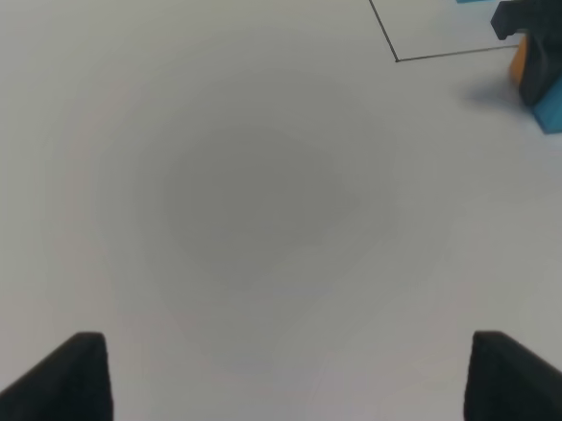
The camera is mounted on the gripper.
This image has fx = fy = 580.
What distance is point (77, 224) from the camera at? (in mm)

415 millimeters.

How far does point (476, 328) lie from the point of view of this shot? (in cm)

36.7 centimeters.

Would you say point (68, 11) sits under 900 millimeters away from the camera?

Yes.

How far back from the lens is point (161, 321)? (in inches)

14.6 inches.

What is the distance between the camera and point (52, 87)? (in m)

0.497 meters.

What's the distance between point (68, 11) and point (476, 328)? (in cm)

45.8 centimeters.

